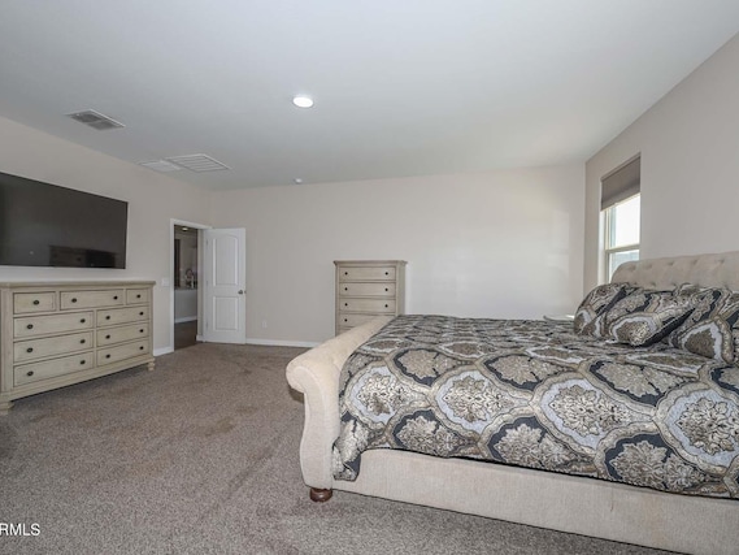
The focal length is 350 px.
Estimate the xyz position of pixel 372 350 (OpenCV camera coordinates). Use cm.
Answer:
(1, 37, 178)

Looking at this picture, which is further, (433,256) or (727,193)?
(433,256)

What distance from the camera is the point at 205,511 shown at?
1.62 metres

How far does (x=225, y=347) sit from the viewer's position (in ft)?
17.6

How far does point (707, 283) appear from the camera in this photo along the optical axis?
7.31 ft

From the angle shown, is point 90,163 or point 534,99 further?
point 90,163

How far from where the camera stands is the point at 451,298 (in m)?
5.05

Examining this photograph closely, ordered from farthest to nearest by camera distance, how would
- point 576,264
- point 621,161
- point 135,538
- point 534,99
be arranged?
point 576,264
point 621,161
point 534,99
point 135,538

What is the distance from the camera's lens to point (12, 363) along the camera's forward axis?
2729 millimetres

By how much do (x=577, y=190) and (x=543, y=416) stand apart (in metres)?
4.16

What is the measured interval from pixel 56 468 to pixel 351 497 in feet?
5.66

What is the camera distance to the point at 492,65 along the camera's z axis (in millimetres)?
2387

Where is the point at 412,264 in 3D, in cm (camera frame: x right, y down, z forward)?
(63, -19, 516)

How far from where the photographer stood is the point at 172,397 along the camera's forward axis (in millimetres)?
3152

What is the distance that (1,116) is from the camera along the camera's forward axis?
308 cm

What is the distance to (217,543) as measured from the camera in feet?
4.69

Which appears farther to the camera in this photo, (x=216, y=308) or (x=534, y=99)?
(x=216, y=308)

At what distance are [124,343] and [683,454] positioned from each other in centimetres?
454

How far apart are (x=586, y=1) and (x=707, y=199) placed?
1.62 m

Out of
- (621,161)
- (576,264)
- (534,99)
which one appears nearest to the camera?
(534,99)

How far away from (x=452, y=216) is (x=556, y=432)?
155 inches

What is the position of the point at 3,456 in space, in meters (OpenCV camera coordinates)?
(-2.25, 1.10, 2.06)

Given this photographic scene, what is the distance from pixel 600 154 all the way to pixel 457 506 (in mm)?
4237
